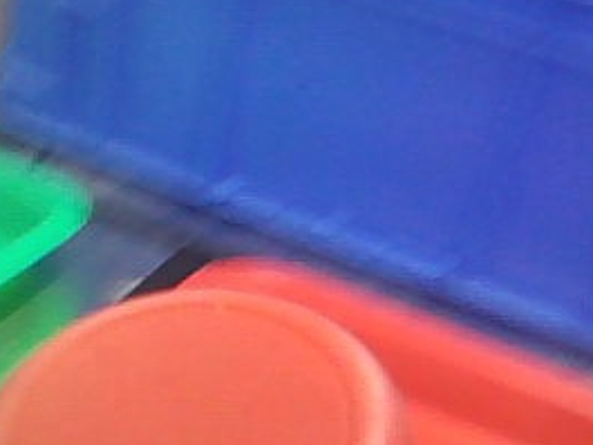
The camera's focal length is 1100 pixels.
**Checking: how far is the spot at [538, 343] from my camera right now (millimetres)?**
515

**How far off is the spot at [428, 175] from whoever took this picture (millimetres)?**
523

**depth check: the spot at [121, 182] beyond the spot at [325, 381]? Yes or no?**
yes

**From the camera, how far is the spot at [417, 110] (millimetres)?**
513

**What's the z-distance of the spot at [459, 133] from the camera (millimetres)?**
510

**Say the depth of the spot at [491, 168]. Use millimetres.**
510

